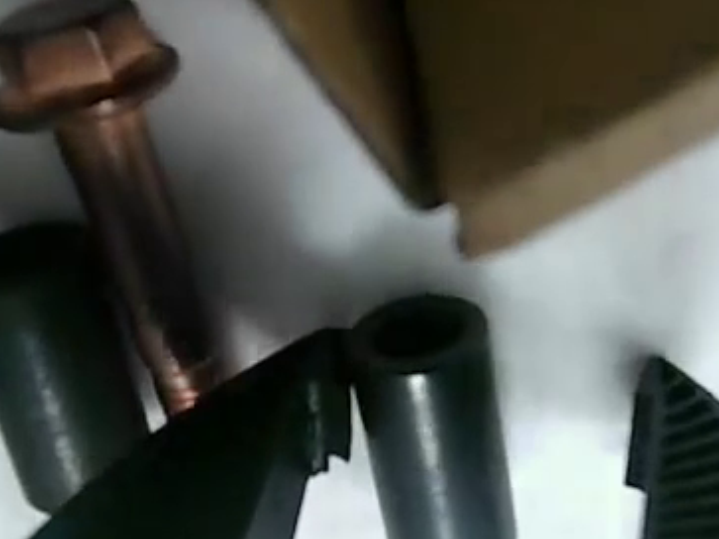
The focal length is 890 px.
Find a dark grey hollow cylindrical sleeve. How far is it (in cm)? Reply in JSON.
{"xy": [434, 442], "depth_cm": 12.4}
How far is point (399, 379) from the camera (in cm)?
12.0
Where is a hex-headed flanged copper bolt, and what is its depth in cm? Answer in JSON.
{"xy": [117, 185], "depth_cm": 11.0}
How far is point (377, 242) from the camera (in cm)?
13.1
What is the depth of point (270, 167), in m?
0.124
